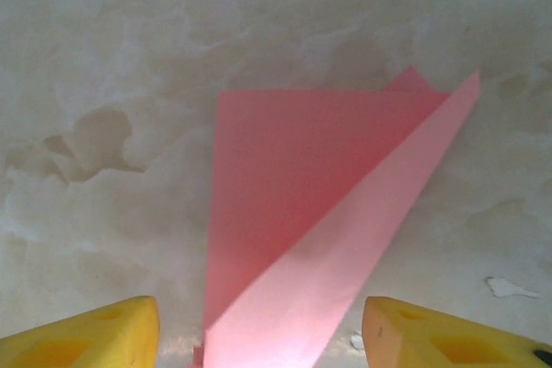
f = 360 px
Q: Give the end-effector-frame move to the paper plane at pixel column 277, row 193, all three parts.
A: 0.2 inches right, 0.4 inches up, 1.8 inches forward.
